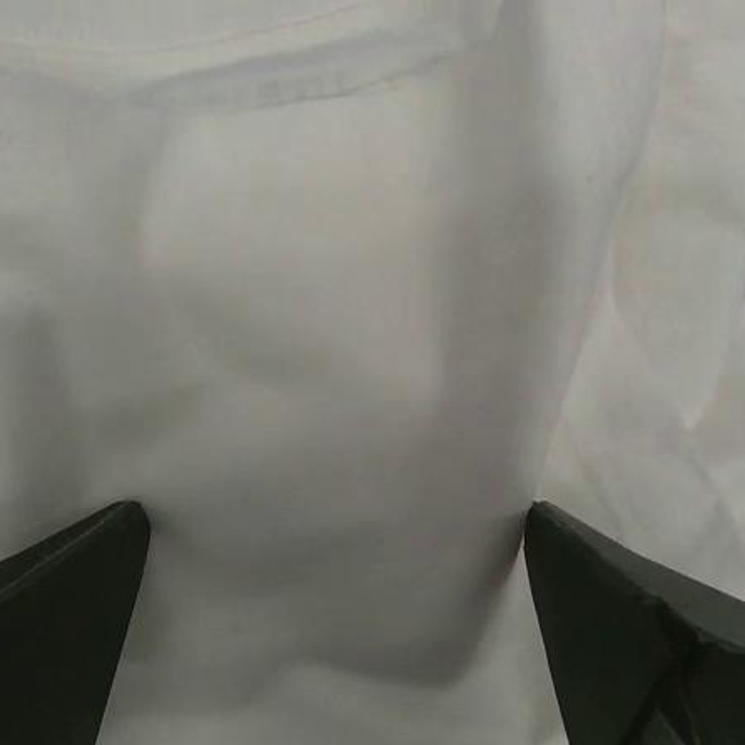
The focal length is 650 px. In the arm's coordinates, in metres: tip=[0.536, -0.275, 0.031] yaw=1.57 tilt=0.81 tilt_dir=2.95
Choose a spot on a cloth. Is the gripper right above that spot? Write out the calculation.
Cloth: at (321, 279)
Going straight down, the gripper lands at: (332, 513)
Gap right in the picture ≈ -0.002 m
Gap up in the picture ≈ 0.052 m
Picture right, in the arm's axes = (cos(yaw), sin(yaw)) = (cos(1.57), sin(1.57)) = (0.001, 1.000)
Picture up, in the arm's axes = (-sin(yaw), cos(yaw)) = (-1.000, 0.001)
Move = gap right · picture right + gap up · picture up = -0.002 · (0.001, 1.000) + 0.052 · (-1.000, 0.001) = (-0.052, -0.002) m
Target = tip + move = (0.536, -0.275) + (-0.052, -0.002) = (0.484, -0.277) m
Distance to move = √((-0.052)² + (-0.002)²) = 0.052 m
Lined up (within 0.02 m)? 0.052 ≥ 0.02, so no
